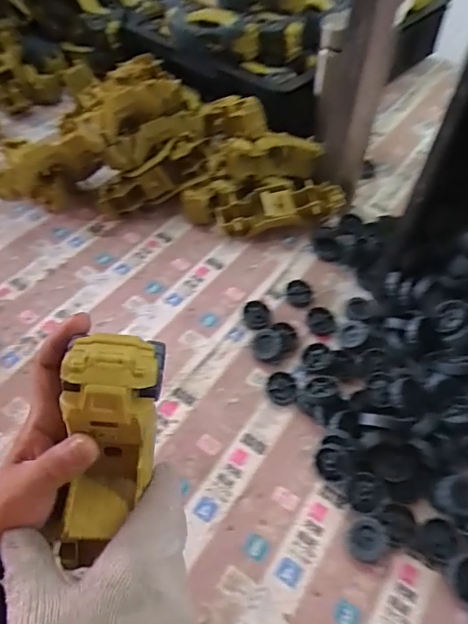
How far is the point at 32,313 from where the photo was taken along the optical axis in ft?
2.03

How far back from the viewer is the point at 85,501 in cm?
31.7

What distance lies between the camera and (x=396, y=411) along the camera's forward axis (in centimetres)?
50.7

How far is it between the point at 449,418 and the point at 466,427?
0.02 metres

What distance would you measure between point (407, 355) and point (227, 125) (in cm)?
43.2

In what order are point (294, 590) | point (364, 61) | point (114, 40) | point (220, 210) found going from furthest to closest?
1. point (114, 40)
2. point (220, 210)
3. point (364, 61)
4. point (294, 590)

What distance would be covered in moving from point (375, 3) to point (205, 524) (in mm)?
571

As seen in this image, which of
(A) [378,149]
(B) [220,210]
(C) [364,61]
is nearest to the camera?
(C) [364,61]

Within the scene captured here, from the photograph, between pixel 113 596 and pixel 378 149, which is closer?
pixel 113 596

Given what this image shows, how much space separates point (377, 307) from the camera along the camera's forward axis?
611 mm

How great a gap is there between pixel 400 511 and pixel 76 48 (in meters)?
1.10

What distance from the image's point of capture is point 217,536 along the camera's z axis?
452 millimetres

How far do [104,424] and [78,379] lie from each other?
0.104 ft

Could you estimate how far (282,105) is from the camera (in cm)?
77.1

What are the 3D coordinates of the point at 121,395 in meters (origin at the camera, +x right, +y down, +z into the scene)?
(-0.065, 0.048, 0.275)

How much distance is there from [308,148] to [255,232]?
163 mm

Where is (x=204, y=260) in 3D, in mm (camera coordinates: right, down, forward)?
(-42, -73, 678)

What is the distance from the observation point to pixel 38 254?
27.36 inches

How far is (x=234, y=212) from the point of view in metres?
0.69

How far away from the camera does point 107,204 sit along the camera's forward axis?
73.1cm

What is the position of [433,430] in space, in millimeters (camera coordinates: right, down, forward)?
(208, 123, 495)

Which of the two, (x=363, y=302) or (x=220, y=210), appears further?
(x=220, y=210)

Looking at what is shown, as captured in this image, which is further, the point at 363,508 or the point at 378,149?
the point at 378,149
